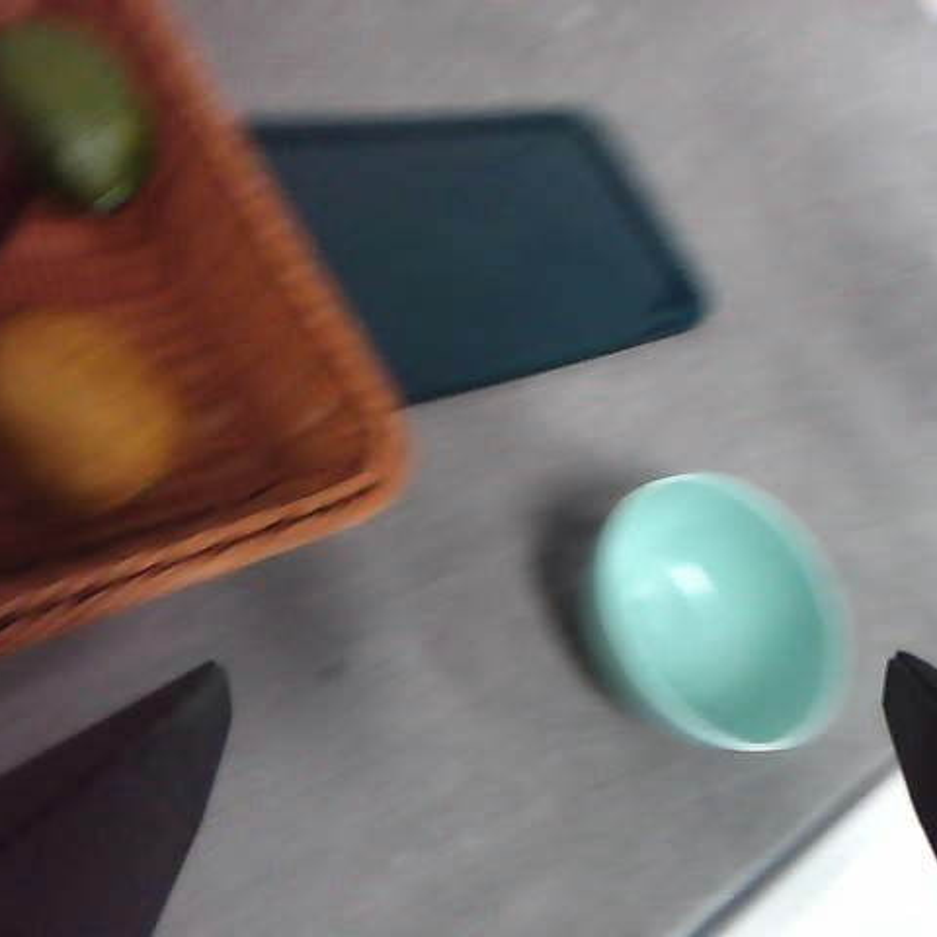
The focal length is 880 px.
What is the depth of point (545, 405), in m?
0.449
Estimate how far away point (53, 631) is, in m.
0.251
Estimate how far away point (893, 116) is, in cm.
77.7
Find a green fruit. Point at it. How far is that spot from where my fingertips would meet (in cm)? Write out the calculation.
Where the fingertips would meet: at (568, 682), depth ≈ 12.3 cm
Green fruit: at (59, 86), depth ≈ 32.5 cm
Forward = object depth − fingertip depth = 32.5 − 12.3 = 20.2 cm
Right of the fingertips ≈ -18.5 cm
Down from the fingertips ≈ -17.0 cm
Straight-line distance = √(forward² + right² + down²) = √(20.2² + (-18.5)² + (-17.0)²) = 32.2 cm
